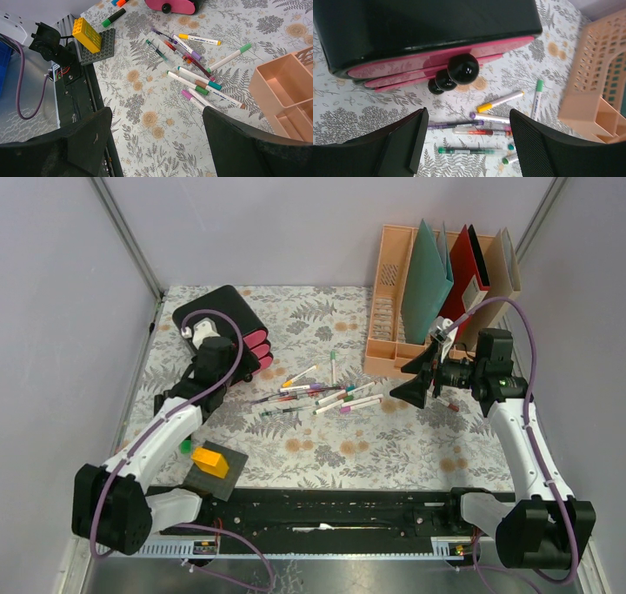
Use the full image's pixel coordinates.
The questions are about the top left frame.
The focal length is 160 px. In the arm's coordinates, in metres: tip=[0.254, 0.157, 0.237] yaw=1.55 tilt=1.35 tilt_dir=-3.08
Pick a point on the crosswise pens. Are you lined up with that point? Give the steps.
Crosswise pens: at (199, 39)
Spot straight below the gripper: (192, 143)
Offset right in the image ~ 0.048 m
Offset up in the image ~ 0.274 m
Image right, in the arm's axes = (cos(yaw), sin(yaw)) = (cos(1.55), sin(1.55)) = (0.021, 1.000)
Image up, in the arm's axes = (-sin(yaw), cos(yaw)) = (-1.000, 0.021)
Move = offset right * image right + offset up * image up = 0.048 * (0.021, 1.000) + 0.274 * (-1.000, 0.021) = (-0.273, 0.054) m
New position = tip + move = (0.254, 0.157) + (-0.273, 0.054) = (-0.019, 0.211) m
Distance to move = sqrt((-0.273)**2 + 0.054**2) = 0.278 m
Lined up (within 0.02 m)? 0.278 >= 0.02, so no
